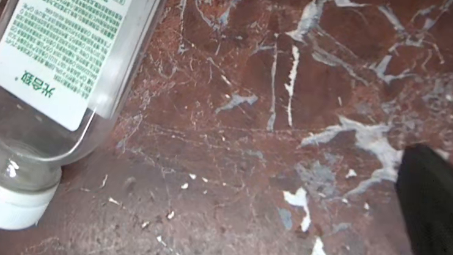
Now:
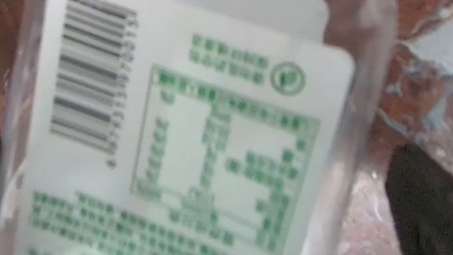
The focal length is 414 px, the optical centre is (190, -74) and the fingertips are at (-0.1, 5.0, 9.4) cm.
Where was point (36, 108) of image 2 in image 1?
out of view
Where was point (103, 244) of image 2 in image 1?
[56, 3]
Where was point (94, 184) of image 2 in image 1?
out of view
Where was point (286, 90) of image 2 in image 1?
out of view
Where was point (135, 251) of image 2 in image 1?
[69, 6]
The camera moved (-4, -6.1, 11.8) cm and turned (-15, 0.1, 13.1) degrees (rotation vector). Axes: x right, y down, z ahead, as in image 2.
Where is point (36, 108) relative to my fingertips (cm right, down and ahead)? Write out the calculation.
In image 1: out of view, so can't triangulate
Depth by eye: about 7.5 cm
Right of the camera: about -2.8 cm
Down from the camera: about 3.1 cm
From the fingertips = (right, down, depth) - fingertips = (-2.8, 3.1, 7.5) - (-0.1, 5.0, 9.4) = (-2.7, -1.9, -1.9) cm
Between the fingers? no
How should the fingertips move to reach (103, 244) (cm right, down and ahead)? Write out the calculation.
In image 1: (56, 3)
Lens distortion: small
Without the rotation = (56, 3) rotated by (15, -0.1, -13.1) degrees = (67, -78)
Shift in y = -78 - 244 = -322 px
Pixels from centre = -78 - (-74) = -4 px
Depth = (focal length * move down - pixels from centre * move ahead) / shift = (414 * (-6.1) - (-4) * 11.8) / (-322) = (-2525.4 - (-47.2)) / (-322) = -2478.2 / (-322) = 7.7 cm
Right of the camera: about -1.6 cm
Down from the camera: about 5.5 cm
From the fingertips = (right, down, depth) - fingertips = (-1.6, 5.5, 7.7) - (-0.1, 5.0, 9.4) = (-1.5, 0.5, -1.7) cm
Between the fingers? yes
